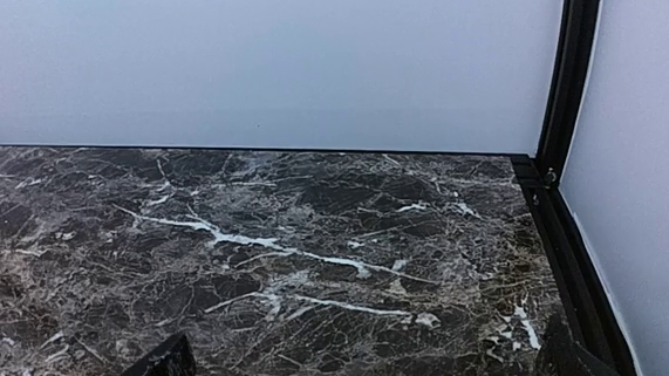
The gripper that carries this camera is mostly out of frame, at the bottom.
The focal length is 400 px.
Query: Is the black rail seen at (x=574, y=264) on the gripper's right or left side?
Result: Going by the photo, right.
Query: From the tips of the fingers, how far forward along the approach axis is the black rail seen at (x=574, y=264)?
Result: 6.8 in or so.
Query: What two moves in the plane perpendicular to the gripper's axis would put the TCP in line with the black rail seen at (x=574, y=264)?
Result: The gripper should go 7.1 in right and 5.0 in down.
